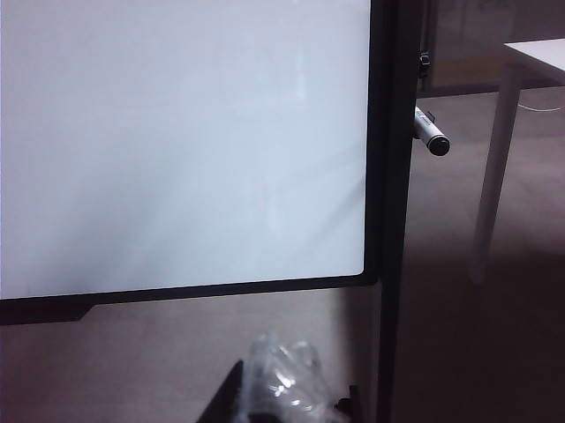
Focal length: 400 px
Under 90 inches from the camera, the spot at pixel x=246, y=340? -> yes
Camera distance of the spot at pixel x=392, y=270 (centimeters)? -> It's about 42.8 centimeters away.
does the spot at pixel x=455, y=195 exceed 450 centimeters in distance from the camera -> no
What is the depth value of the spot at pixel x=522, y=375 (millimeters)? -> 1066 millimeters from the camera.
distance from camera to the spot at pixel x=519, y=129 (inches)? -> Looks like 97.4 inches.
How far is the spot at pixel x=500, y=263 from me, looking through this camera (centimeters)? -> 144.7 centimeters, roughly.
